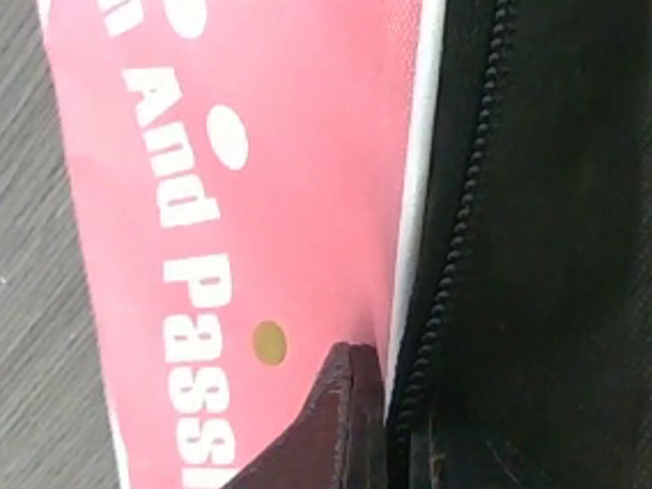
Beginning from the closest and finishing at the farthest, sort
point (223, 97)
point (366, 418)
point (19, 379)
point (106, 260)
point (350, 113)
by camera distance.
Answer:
point (366, 418) → point (350, 113) → point (223, 97) → point (106, 260) → point (19, 379)

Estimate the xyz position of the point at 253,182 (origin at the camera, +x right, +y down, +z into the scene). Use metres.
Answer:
(-0.013, -0.012, 0.172)

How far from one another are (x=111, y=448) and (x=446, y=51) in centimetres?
15.9

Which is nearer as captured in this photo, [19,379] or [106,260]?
[106,260]

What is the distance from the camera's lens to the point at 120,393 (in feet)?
0.67

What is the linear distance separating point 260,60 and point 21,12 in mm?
105

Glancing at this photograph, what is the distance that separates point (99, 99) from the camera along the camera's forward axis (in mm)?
201

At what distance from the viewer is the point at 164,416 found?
7.68 inches

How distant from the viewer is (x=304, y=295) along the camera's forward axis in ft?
0.54

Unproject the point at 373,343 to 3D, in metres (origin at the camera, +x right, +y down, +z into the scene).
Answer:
(0.008, 0.017, 0.151)

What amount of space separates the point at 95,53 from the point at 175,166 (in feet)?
0.11

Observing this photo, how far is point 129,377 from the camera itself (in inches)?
7.93

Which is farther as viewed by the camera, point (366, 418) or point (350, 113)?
point (350, 113)

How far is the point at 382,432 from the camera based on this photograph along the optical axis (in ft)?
0.37

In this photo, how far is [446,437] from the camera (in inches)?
4.06

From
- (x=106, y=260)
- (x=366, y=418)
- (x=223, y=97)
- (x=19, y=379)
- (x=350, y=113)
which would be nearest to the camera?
(x=366, y=418)

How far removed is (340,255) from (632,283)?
0.06 metres

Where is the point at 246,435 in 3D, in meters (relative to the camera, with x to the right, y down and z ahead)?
(-0.015, 0.038, 0.179)

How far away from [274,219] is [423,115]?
4.8cm

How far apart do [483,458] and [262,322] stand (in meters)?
0.08

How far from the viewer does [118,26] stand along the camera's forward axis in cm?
19.5

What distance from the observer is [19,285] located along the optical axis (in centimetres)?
25.1
